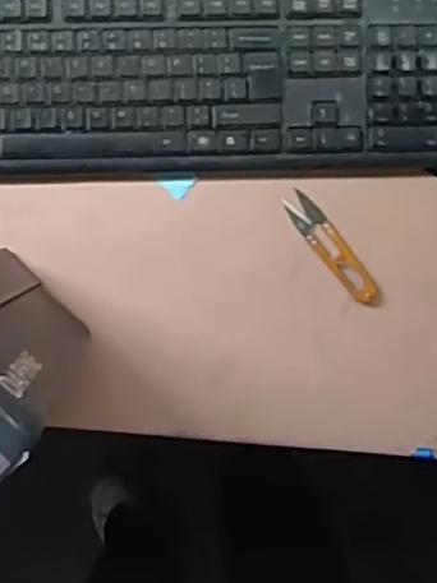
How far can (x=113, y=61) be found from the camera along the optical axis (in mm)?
537

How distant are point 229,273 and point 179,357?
78mm

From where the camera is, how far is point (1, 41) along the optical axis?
0.533 metres

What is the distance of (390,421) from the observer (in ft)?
1.903

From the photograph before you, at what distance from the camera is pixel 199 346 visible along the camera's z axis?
1.928 feet

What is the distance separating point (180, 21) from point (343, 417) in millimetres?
328

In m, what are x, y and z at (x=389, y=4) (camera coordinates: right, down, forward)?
(0.129, -0.218, 0.549)

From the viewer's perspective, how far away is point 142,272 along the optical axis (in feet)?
1.886

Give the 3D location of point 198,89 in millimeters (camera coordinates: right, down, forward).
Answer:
(-15, -151, 543)

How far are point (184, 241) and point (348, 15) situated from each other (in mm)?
211

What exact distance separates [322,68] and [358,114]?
0.044m

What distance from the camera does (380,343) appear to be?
58.1cm

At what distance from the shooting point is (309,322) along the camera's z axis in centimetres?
58.1

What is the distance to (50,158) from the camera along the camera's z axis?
0.547 m

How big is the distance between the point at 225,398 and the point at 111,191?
18.7 centimetres

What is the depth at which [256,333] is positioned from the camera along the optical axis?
58.8cm

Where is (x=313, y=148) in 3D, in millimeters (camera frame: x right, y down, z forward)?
(72, -109, 554)

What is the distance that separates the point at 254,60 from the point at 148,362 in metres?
0.247
